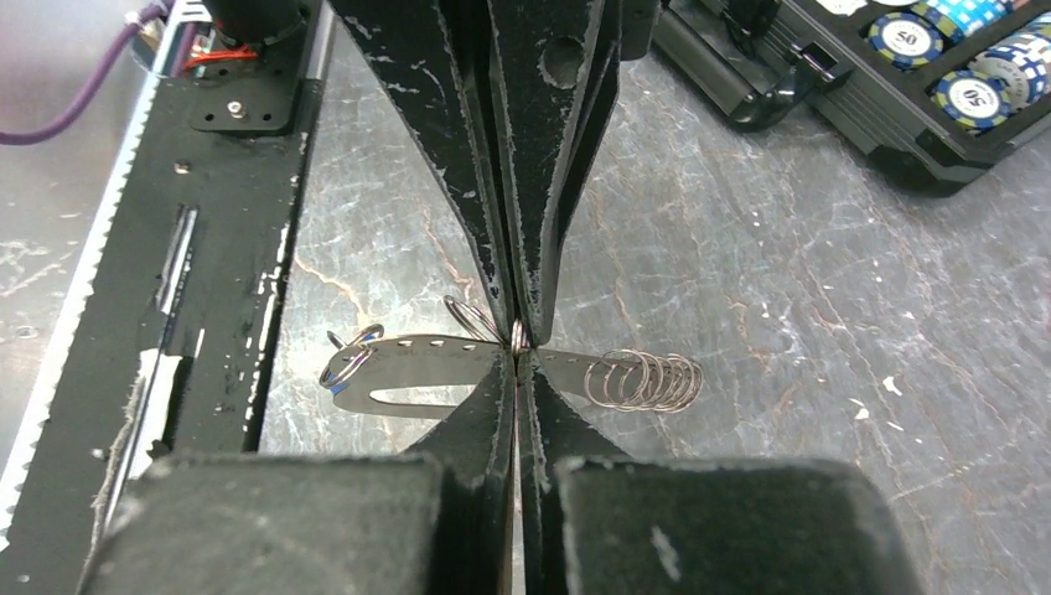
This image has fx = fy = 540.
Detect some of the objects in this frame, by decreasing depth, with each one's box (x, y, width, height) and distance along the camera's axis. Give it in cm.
black plastic case: [654, 0, 397, 196], 31.7 cm
blue poker chip: [869, 12, 74, 57], 31.3 cm
blue poker chip: [932, 69, 78, 64], 30.2 cm
blue poker chip: [969, 45, 82, 67], 29.5 cm

